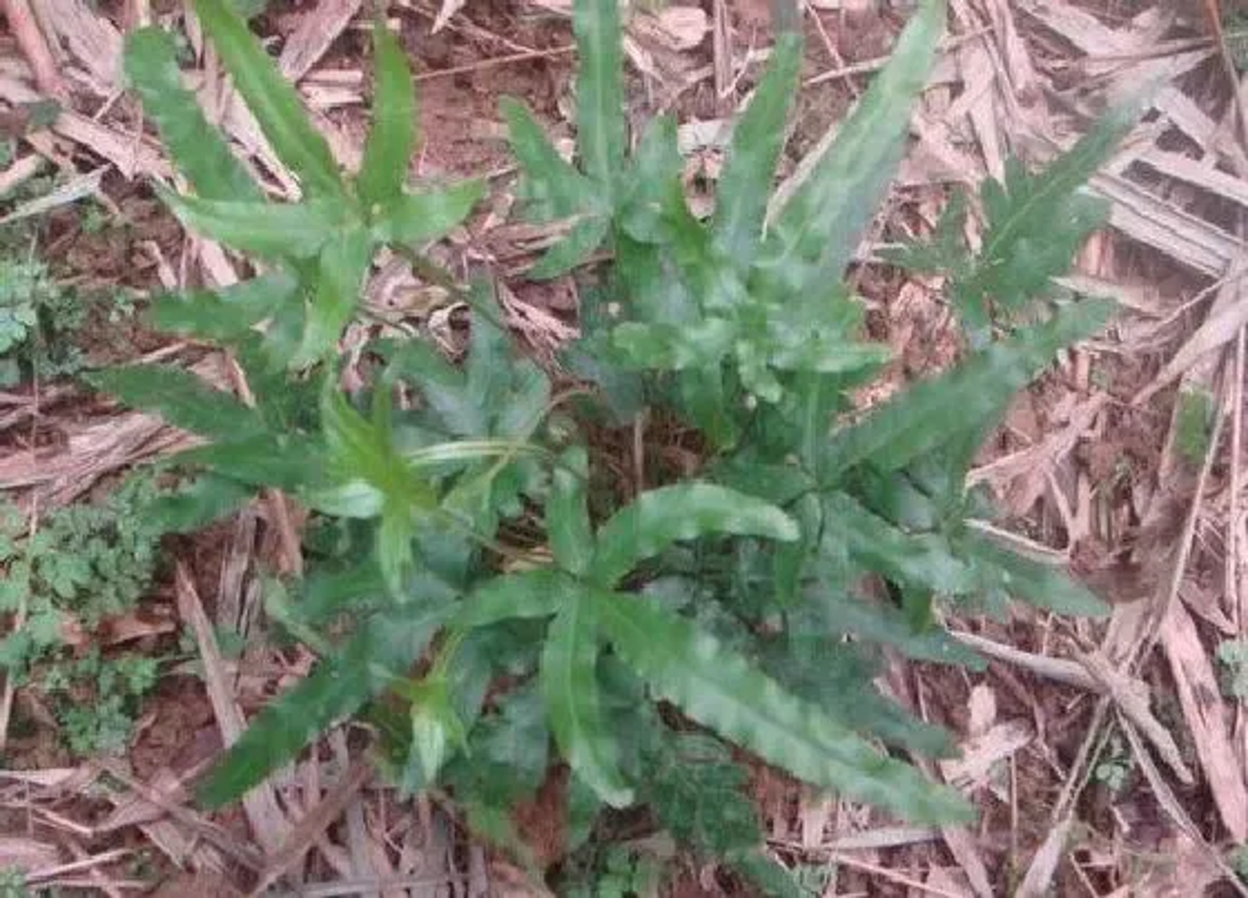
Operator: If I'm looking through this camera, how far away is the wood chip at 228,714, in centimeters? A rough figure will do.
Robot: It's roughly 79 centimeters from the lens.
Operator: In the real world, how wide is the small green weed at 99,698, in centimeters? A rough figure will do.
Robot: Close to 3 centimeters.
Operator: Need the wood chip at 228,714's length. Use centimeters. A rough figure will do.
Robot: About 9 centimeters, I think.
